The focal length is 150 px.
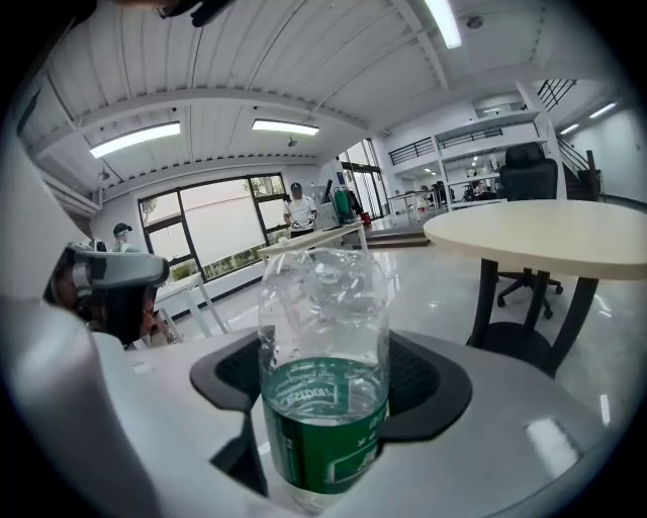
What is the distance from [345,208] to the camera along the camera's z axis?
15.090ft

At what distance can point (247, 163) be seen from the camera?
300.2 cm

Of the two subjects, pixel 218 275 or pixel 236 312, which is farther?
pixel 218 275

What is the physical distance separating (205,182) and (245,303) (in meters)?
2.871

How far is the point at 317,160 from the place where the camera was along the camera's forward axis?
427.3 centimetres

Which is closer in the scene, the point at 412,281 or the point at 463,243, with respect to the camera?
the point at 463,243

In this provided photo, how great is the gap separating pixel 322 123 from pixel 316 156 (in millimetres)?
1679

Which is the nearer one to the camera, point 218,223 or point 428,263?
point 428,263

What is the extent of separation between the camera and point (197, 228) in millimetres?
2724

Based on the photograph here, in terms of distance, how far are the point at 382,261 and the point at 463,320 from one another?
65.02 inches

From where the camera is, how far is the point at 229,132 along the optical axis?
1941 millimetres

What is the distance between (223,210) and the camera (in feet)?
10.194

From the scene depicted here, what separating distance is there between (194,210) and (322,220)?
3.103m

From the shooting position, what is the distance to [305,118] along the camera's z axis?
7.457 ft

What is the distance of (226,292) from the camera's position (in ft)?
9.516

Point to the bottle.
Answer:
(325, 380)

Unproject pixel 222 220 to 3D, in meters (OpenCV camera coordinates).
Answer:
(-2.438, -0.824, 3.102)

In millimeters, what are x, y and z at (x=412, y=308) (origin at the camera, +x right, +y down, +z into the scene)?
(718, 443, 1147)
